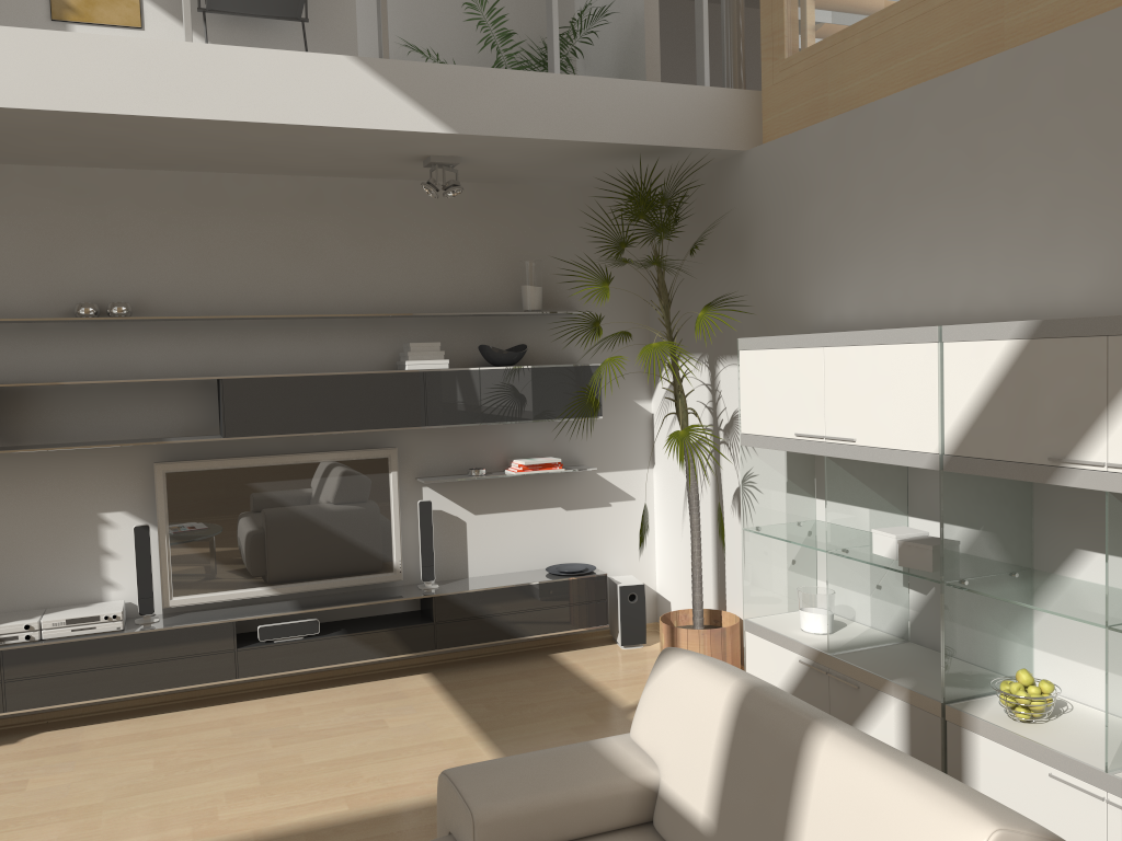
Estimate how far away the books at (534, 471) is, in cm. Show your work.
Opposite edges: (505, 471), (563, 469)
True size ≈ 33.4 cm
Size in pixels = √((563 - 505)² + (471 - 469)²) = 58 px
Focal length ≈ 970 px
Distance from the camera = focal length · true size / size in pixels = 970 · 33.4 / 58 = 558.6 cm
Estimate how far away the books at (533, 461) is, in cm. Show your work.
Opposite edges: (511, 462), (561, 462)
True size ≈ 28.5 cm
Size in pixels = 561 - 511 = 50 px
Distance from the camera = focal length · true size / size in pixels = 970 · 28.5 / 50 = 552.9 cm
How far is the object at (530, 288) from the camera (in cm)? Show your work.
Opposite edges: (530, 260), (532, 311)
True size ≈ 29.1 cm
Size in pixels = √((532 - 530)² + (311 - 260)²) = 51 px
Distance from the camera = focal length · true size / size in pixels = 970 · 29.1 / 51 = 553.5 cm
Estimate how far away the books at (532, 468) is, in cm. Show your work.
Opposite edges: (508, 468), (563, 468)
True size ≈ 31.7 cm
Size in pixels = 563 - 508 = 55 px
Distance from the camera = focal length · true size / size in pixels = 970 · 31.7 / 55 = 559.1 cm
